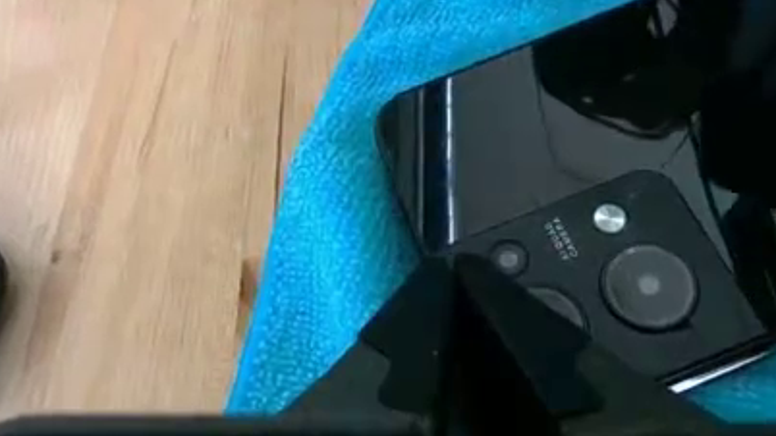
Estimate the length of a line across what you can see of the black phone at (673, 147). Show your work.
Actual size ≈ 6.5 cm
Opposite edges: (617, 8), (758, 357)
Size in pixels = √((758 − 617)² + (357 − 8)²) = 376 px
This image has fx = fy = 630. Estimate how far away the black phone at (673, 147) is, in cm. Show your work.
Distance = focal length × actual size ÷ size in pixels = 630 × 6.5 ÷ 376 = 10.9 cm
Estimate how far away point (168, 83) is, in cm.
14.8
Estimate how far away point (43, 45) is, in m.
0.160
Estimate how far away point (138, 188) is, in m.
0.137
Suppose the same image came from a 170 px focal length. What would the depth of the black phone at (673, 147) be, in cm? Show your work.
Distance = focal length × actual size ÷ size in pixels = 170 × 6.5 ÷ 376 = 2.9 cm
